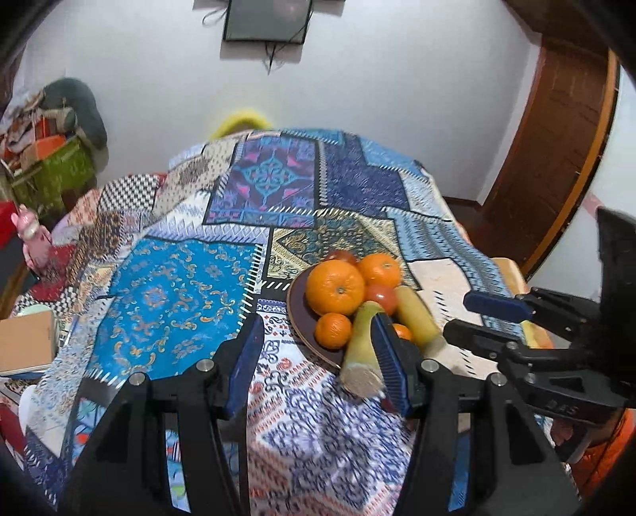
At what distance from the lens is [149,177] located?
624 millimetres

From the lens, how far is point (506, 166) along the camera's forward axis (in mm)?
1585

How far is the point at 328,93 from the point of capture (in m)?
1.127

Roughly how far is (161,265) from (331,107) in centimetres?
126.7

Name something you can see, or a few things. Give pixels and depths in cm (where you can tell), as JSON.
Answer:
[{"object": "book", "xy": [26, 345]}, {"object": "table", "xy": [179, 286], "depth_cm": 27.5}, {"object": "brown plate", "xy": [296, 314], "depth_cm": 26.1}]

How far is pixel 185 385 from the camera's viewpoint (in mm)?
62

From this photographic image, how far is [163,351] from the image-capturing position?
204mm

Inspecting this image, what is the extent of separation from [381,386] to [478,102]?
2014 millimetres

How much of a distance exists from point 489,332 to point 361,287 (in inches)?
6.39

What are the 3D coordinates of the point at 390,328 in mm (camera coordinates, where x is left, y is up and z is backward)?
(-31, -32, -100)

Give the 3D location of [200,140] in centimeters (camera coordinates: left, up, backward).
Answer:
(65.2, 63.7, -112.9)

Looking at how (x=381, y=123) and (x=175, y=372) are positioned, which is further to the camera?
(x=381, y=123)

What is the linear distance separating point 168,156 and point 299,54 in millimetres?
910

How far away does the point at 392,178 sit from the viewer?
1.826ft

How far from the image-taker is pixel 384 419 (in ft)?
0.634

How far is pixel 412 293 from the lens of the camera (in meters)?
0.296

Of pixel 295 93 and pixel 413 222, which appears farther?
pixel 295 93

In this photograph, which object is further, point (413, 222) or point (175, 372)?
point (413, 222)
